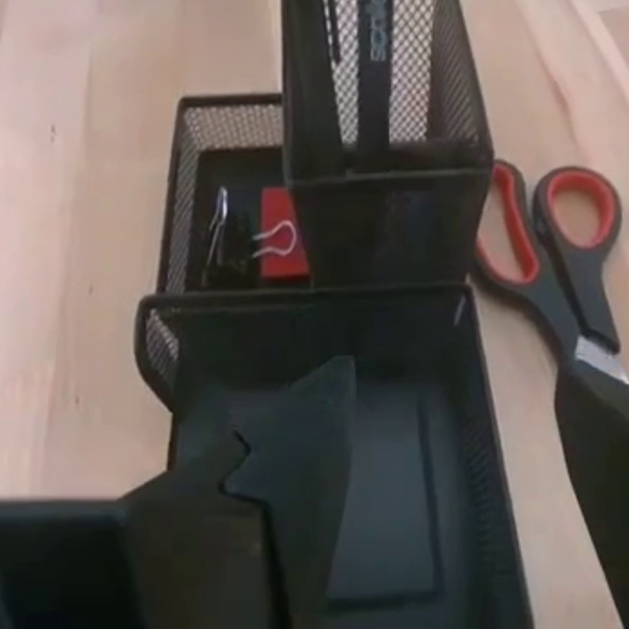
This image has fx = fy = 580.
Question: Side offset from my fingertips to the scissors seen at (554, 289)?
Answer: right by 50 millimetres

Question: how far do the fingers have to go forward to get to the scissors seen at (554, 289)
Answer: approximately 126 millimetres

